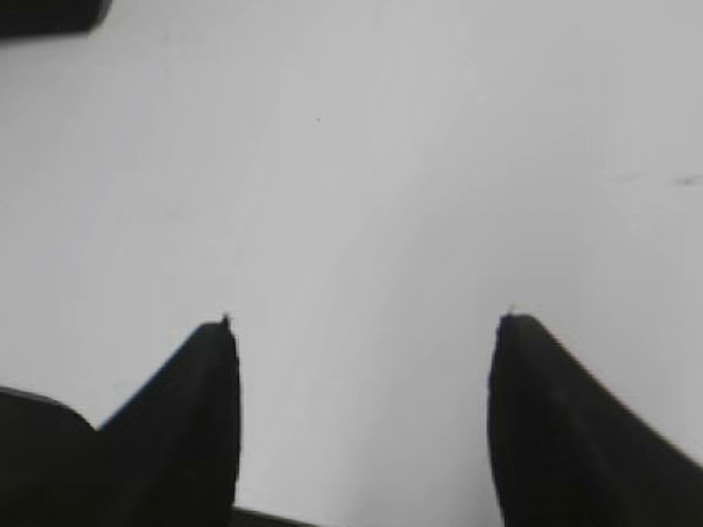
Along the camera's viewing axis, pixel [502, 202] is 354 mm out.
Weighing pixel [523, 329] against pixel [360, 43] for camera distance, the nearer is pixel [523, 329].
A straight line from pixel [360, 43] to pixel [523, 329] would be 294 mm long.
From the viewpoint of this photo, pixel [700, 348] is 329 mm away.
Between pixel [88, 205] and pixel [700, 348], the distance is 271 mm.
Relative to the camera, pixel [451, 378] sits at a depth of 330 mm.
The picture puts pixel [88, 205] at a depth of 362 mm.
